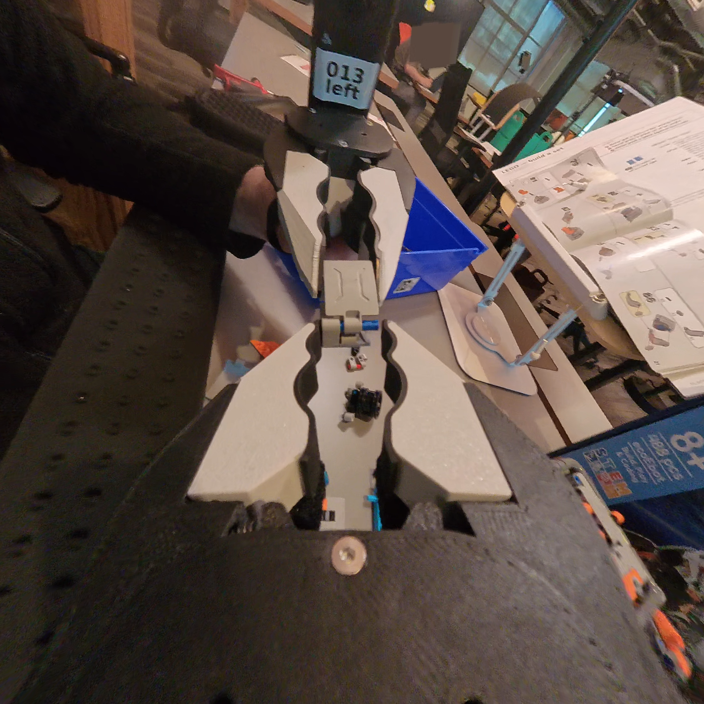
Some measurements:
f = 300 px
Which is more close to camera, the open instruction booklet located at column 609, row 247 or the point at column 182, row 477?
The point at column 182, row 477.

How far do you reckon the point at column 325, row 482 is from the open instruction booklet located at column 609, row 247?
419 mm.

What's nearer the camera in this picture, the point at column 15, row 490 or the point at column 325, row 482?
The point at column 15, row 490.

